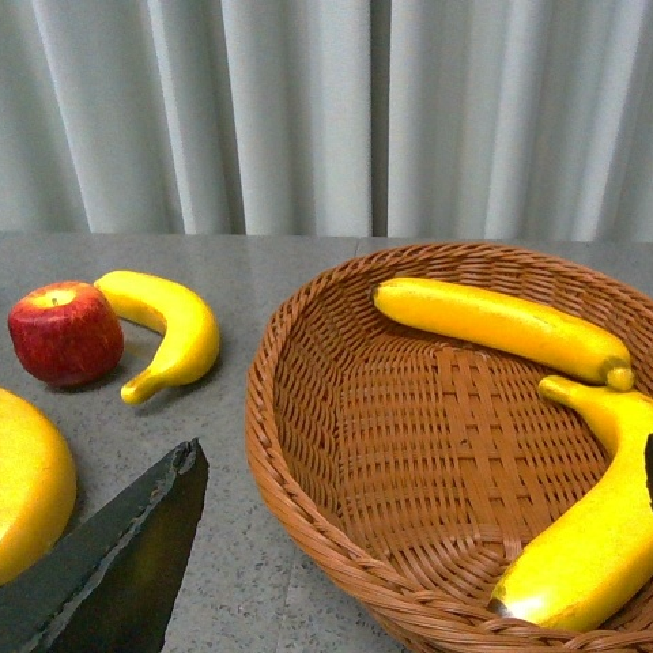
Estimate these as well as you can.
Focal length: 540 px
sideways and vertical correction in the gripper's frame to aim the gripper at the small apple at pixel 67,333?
left 20.3cm, down 10.7cm
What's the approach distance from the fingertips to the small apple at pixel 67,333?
about 22.8cm
